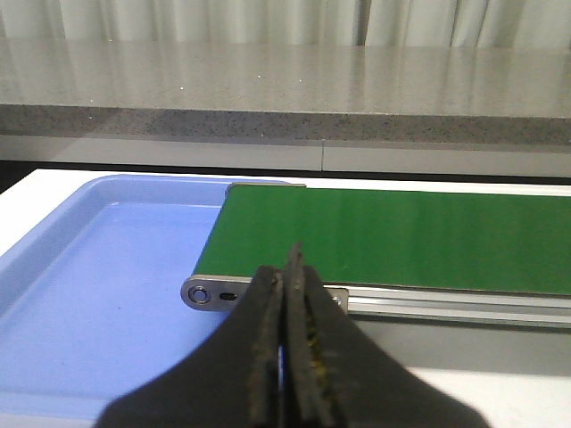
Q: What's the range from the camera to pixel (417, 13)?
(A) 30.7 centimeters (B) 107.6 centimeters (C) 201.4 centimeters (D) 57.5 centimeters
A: B
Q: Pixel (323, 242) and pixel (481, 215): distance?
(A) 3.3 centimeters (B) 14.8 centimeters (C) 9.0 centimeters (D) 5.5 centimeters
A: B
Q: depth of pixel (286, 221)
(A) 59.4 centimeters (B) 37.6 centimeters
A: B
